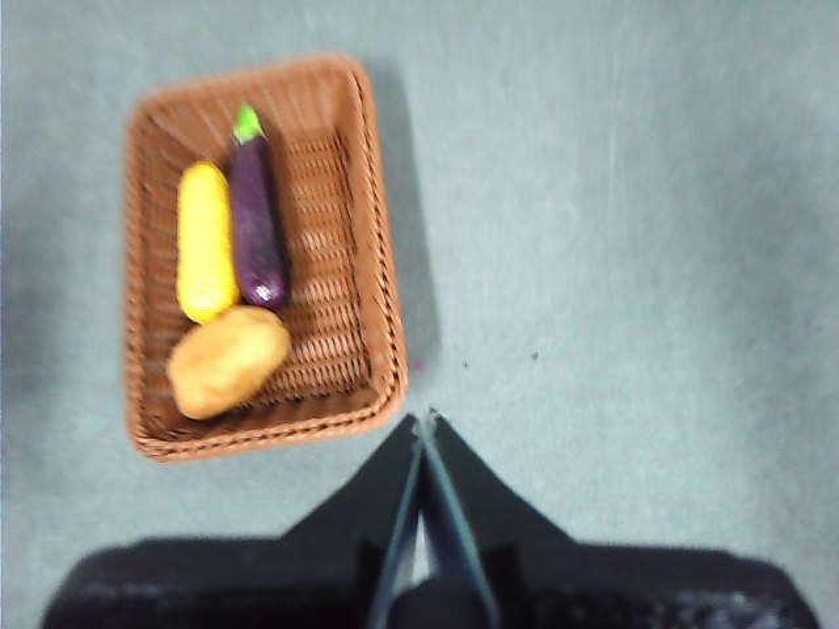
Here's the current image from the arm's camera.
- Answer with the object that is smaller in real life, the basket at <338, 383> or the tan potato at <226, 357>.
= tan potato
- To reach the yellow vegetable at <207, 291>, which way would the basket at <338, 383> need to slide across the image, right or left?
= left
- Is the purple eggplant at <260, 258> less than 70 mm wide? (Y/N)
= Y
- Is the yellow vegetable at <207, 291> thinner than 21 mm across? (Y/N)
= N
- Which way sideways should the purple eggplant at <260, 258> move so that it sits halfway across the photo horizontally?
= right
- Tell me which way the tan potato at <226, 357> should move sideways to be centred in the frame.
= right
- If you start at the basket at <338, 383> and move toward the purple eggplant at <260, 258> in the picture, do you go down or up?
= up
